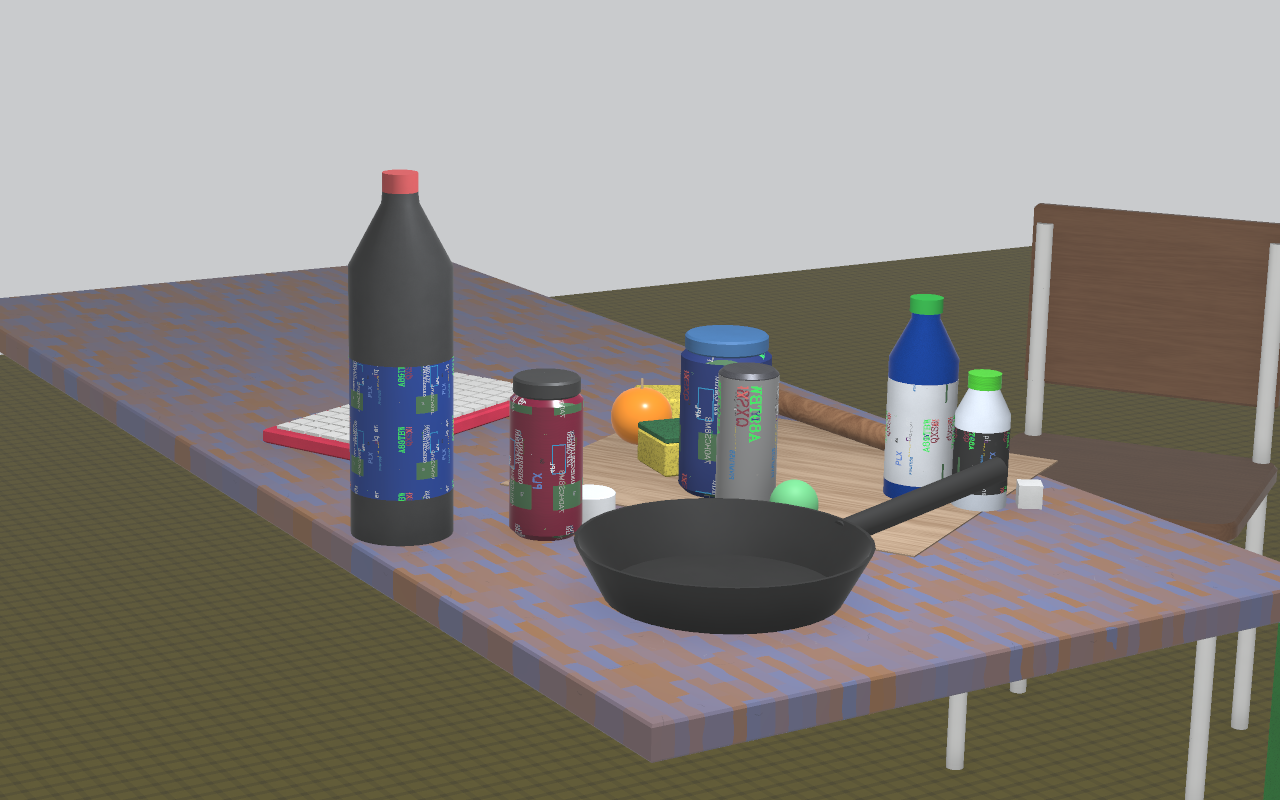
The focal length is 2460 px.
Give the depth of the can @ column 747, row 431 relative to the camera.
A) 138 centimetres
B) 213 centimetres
B
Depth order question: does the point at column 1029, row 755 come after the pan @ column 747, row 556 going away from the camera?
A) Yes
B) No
A
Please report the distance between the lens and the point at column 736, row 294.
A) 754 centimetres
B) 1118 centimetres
A
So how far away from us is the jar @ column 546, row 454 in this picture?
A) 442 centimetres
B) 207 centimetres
B
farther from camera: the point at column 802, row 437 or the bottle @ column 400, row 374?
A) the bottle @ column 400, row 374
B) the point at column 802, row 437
B
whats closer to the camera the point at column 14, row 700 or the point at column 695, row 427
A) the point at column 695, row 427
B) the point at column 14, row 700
A
